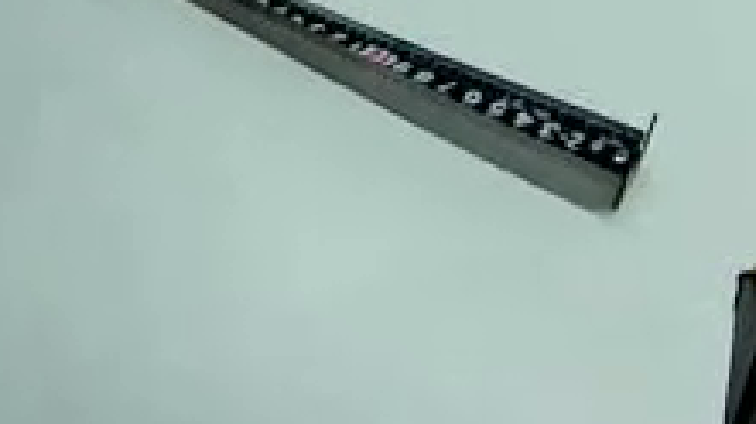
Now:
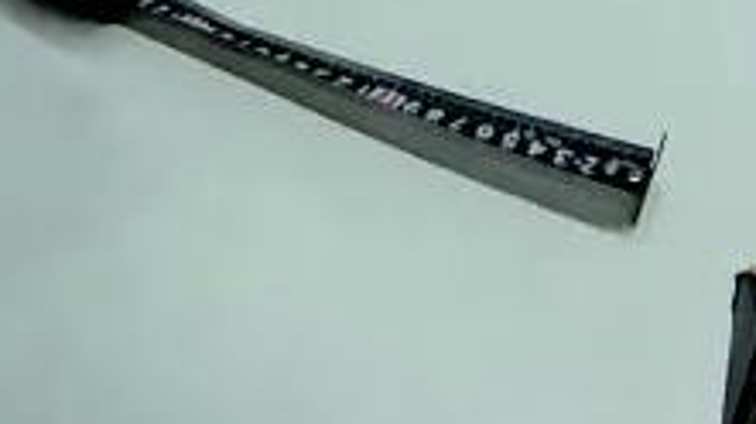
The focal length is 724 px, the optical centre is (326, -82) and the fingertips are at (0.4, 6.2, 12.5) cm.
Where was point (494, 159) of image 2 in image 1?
[481, 127]
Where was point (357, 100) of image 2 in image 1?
[350, 58]
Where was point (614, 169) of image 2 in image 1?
[600, 147]
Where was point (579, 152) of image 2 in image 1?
[567, 126]
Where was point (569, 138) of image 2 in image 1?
[558, 111]
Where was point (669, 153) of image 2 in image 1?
[657, 136]
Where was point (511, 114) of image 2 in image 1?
[500, 82]
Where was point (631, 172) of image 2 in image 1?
[617, 152]
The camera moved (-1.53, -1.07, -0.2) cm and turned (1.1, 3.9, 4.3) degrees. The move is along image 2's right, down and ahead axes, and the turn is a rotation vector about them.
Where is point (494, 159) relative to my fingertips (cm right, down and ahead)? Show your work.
Match in image 1: (481, 127)
Lens distortion: large, but it has little effect on this depth
Corrected for the turn = (481, 127) rotated by (-1.1, -3.9, -4.3) degrees = (446, 129)
Shift in x = 446 - 494 = -48 px
Pixels from centre = 446 - 326 = 120 px
Depth = (focal length * move right - pixels from centre * move ahead) / shift = (724 * (-1.53) - 120 * (-0.2)) / (-48) = (-1107.72 - (-24)) / (-48) = -1083.72 / (-48) = 22.6 cm
Right of the camera: about 5.6 cm
Down from the camera: about 8.0 cm
Offset = (right, down, depth) - fingertips = (5.6, 8.0, 22.6) - (0.4, 6.2, 12.5) = (5.2, 1.8, 10.1) cm
If I closed now, would that point be between the fingertips? no
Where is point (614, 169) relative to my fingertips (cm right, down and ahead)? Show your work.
Match in image 1: (600, 147)
Lens distortion: large, but it has little effect on this depth
Corrected for the turn = (600, 147) rotated by (-1.1, -3.9, -4.3) degrees = (563, 138)
Shift in x = 563 - 614 = -51 px
Pixels from centre = 563 - 326 = 237 px
Depth = (focal length * move right - pixels from centre * move ahead) / shift = (724 * (-1.53) - 237 * (-0.2)) / (-51) = (-1107.72 - (-47.4)) / (-51) = -1060.32 / (-51) = 20.8 cm
Right of the camera: about 9.1 cm
Down from the camera: about 8.0 cm
Offset = (right, down, depth) - fingertips = (9.1, 8.0, 20.8) - (0.4, 6.2, 12.5) = (8.7, 1.8, 8.3) cm
If I closed now, would that point be between the fingertips? no
